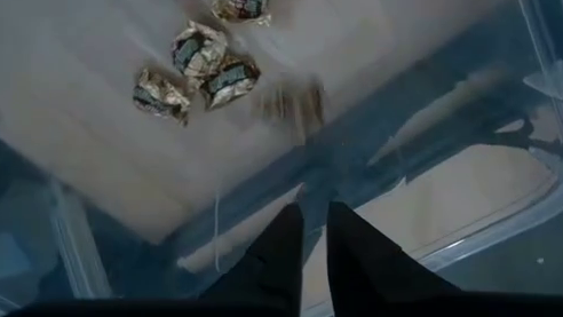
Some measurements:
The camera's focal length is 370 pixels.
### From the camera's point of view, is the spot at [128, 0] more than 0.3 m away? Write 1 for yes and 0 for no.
0

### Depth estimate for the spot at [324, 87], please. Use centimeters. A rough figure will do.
About 27 cm.

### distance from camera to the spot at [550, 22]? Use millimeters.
About 211 mm.

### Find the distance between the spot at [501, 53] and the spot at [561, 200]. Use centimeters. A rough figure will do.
About 15 cm.

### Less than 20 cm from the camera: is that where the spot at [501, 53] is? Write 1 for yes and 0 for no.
0

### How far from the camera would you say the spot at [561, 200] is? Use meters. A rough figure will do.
About 0.15 m.

